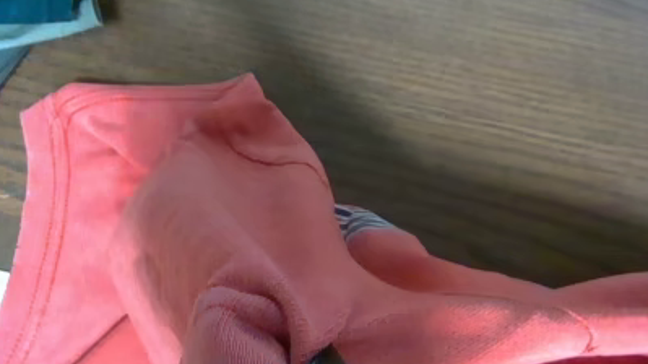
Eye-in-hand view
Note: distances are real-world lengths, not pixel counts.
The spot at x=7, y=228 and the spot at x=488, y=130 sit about 28.7 cm from each other.
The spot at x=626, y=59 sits 38.9 cm from the camera.
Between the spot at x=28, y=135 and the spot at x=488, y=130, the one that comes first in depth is the spot at x=28, y=135.
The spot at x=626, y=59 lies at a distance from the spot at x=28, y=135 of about 39.6 cm.
